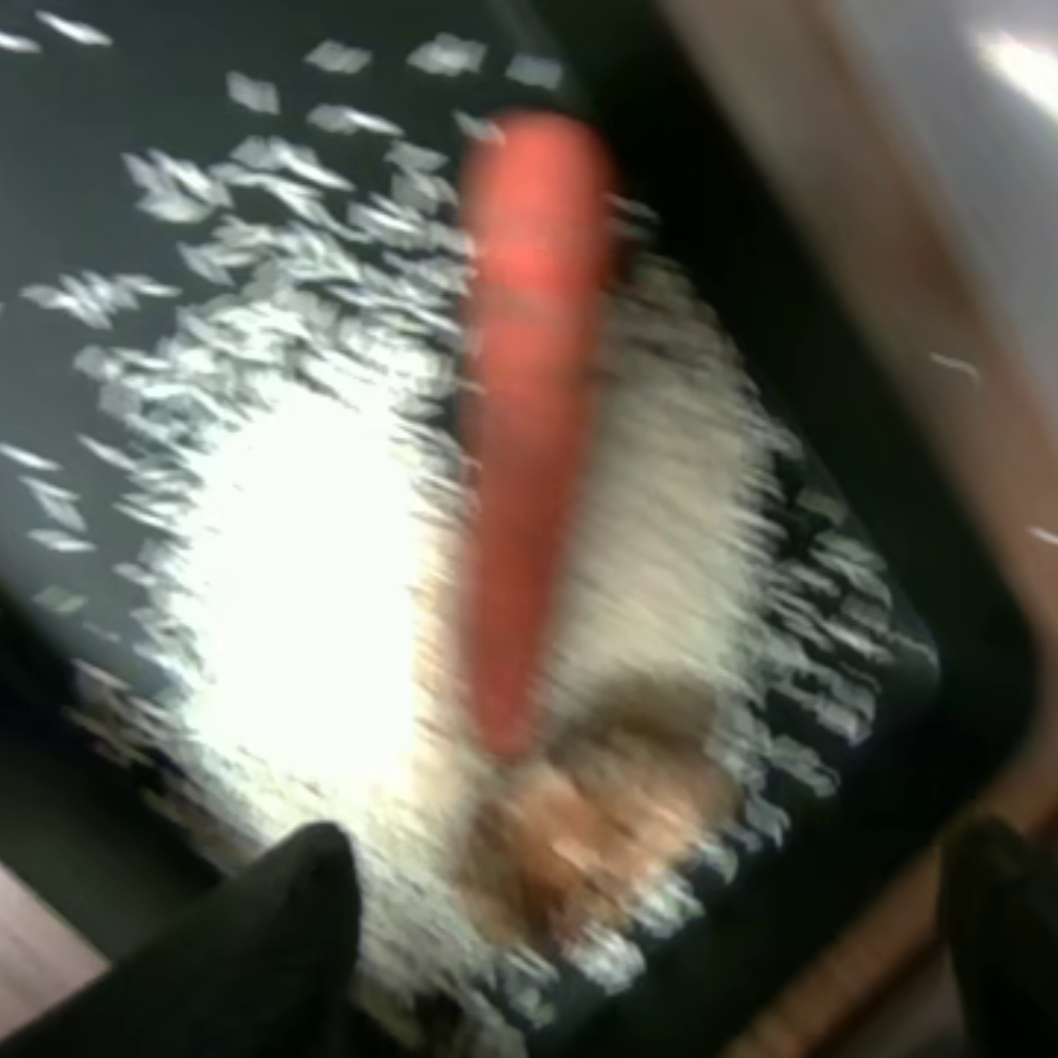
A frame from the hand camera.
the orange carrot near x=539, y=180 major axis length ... 0.12 m
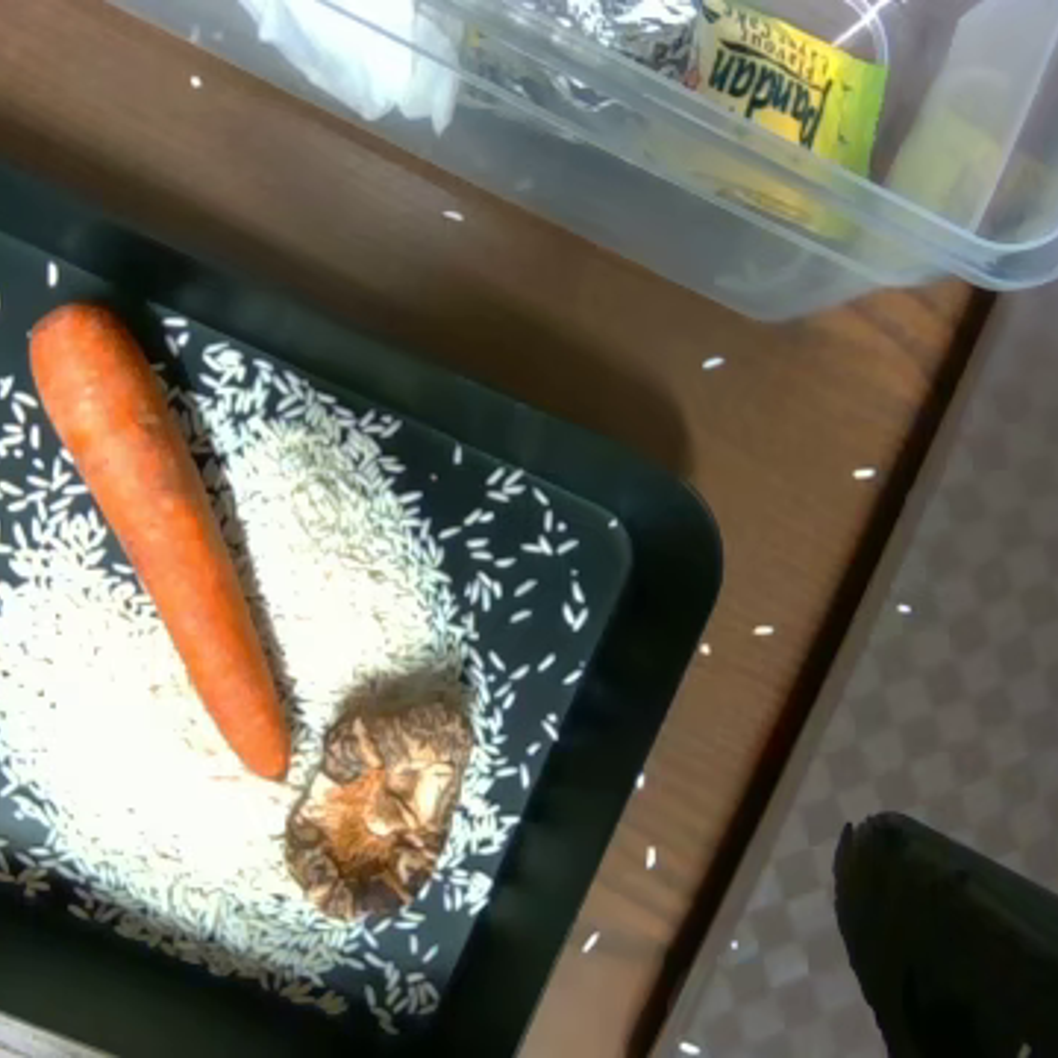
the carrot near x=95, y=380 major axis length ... 0.13 m
